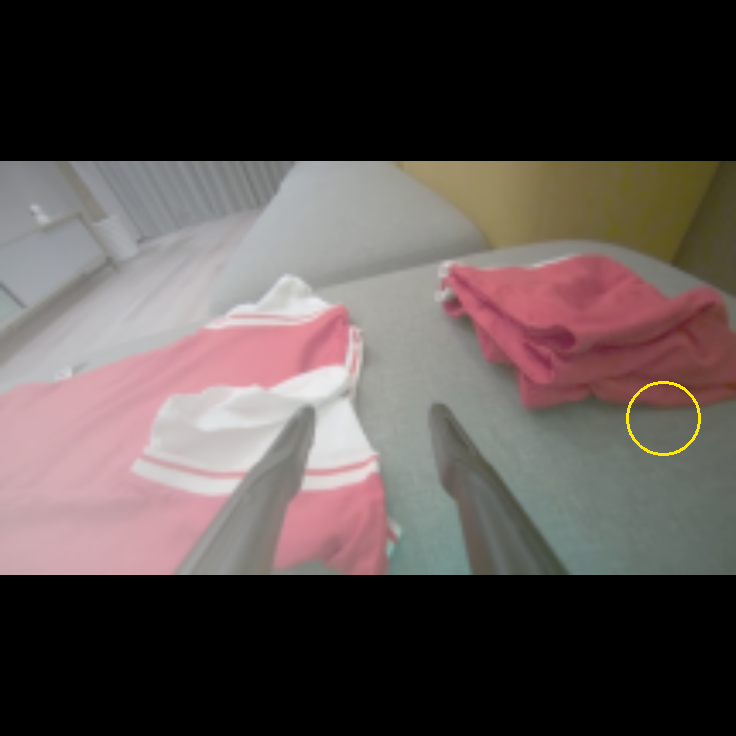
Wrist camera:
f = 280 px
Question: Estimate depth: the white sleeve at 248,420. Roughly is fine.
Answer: 18 centimetres

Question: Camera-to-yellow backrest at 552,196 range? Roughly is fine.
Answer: 40 centimetres

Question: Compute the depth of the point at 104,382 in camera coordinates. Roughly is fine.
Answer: 28 centimetres

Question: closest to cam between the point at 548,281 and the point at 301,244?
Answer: the point at 548,281

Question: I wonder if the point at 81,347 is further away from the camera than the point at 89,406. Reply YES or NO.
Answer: YES

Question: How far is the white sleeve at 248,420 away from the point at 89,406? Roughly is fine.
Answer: 20 centimetres

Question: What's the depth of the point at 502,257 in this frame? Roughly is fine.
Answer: 33 centimetres

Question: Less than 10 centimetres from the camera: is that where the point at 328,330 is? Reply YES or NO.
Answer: NO

